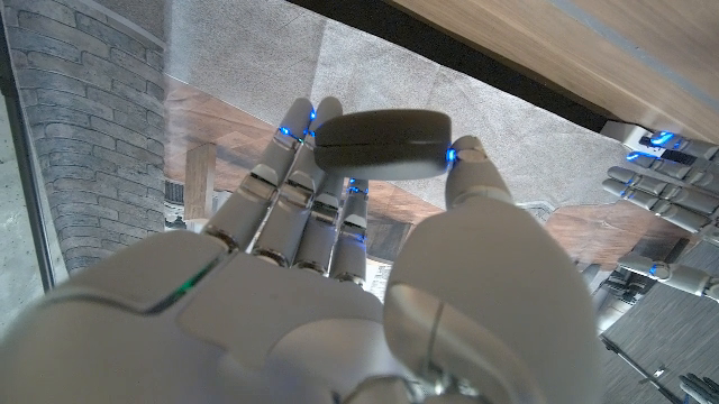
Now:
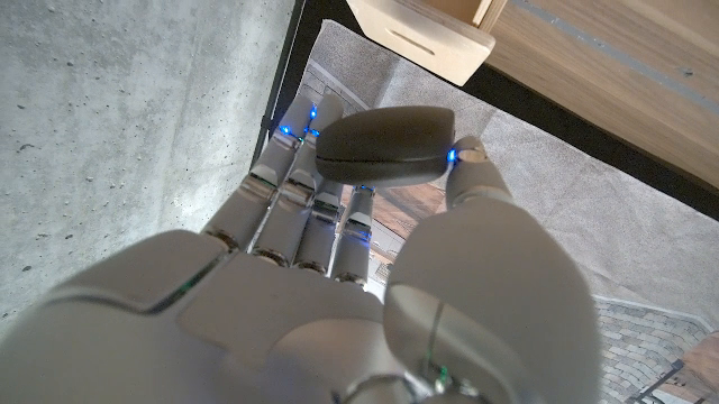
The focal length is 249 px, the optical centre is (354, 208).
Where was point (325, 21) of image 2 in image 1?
out of view
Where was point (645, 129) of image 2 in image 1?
[476, 22]
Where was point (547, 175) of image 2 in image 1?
[402, 95]
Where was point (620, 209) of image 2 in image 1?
[474, 118]
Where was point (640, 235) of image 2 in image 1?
[494, 140]
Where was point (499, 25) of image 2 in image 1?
out of view
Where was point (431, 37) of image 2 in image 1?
out of view
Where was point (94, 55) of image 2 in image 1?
out of view
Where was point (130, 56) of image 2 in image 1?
out of view
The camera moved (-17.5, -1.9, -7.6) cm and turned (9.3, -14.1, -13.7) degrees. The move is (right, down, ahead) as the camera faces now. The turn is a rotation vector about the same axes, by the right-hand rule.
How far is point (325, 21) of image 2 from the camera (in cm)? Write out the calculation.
In image 1: out of view, so can't triangulate
Estimated depth ~ 52.1 cm
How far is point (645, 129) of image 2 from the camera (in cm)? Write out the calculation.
In image 1: (476, 22)
Lens distortion: small, but non-square pixels can throw off triangulation
Estimated depth ~ 44.4 cm
